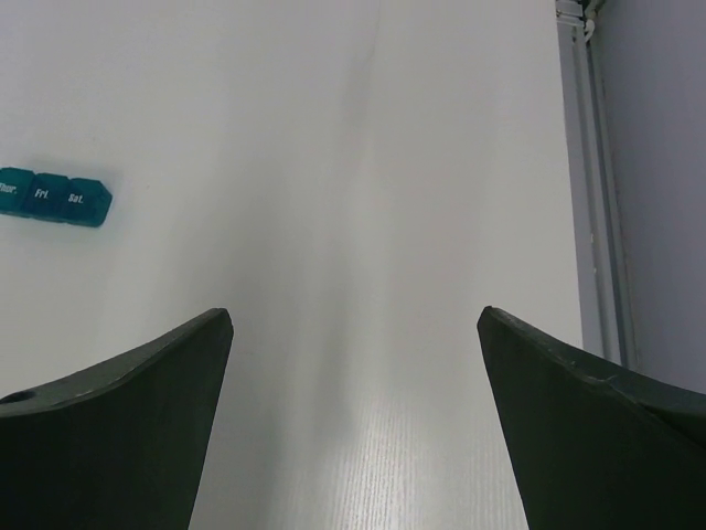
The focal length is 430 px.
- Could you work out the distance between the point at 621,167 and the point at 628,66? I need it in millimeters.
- around 132 mm
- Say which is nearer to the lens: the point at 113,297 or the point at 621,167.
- the point at 113,297
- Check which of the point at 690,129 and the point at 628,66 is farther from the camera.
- the point at 628,66
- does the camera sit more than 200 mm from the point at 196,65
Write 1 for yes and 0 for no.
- 1
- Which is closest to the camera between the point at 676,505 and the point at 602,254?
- the point at 676,505
